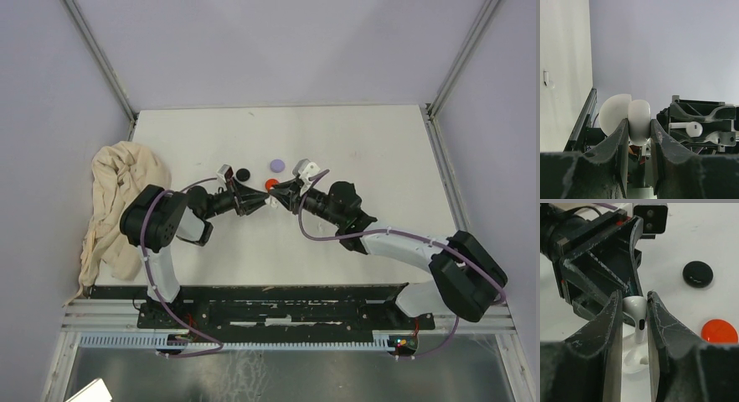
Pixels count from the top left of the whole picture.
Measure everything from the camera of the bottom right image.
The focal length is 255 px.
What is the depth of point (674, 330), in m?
0.088
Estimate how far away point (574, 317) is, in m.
0.369
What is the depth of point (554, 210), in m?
0.274
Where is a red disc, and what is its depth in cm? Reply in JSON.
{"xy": [719, 331], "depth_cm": 34.0}
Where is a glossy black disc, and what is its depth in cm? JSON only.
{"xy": [698, 274], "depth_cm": 40.4}
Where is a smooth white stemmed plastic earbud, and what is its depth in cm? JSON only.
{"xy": [638, 313], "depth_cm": 14.4}
